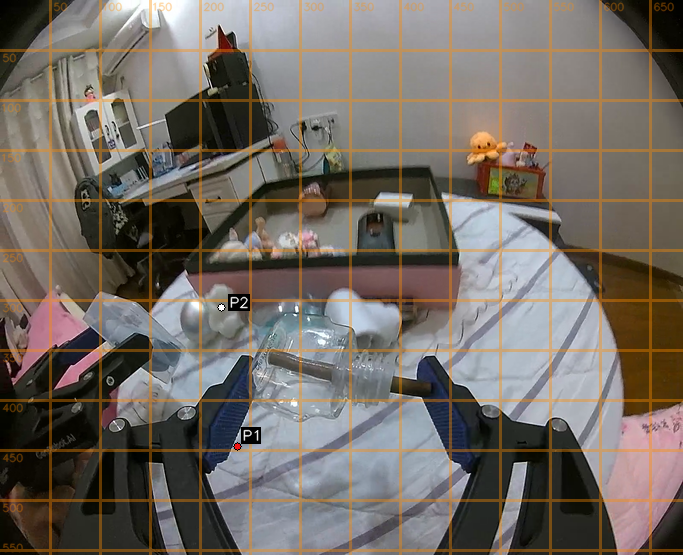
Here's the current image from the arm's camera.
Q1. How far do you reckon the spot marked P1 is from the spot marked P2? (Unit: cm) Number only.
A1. 12.3

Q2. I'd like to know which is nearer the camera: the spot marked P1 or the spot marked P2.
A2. spot marked P1

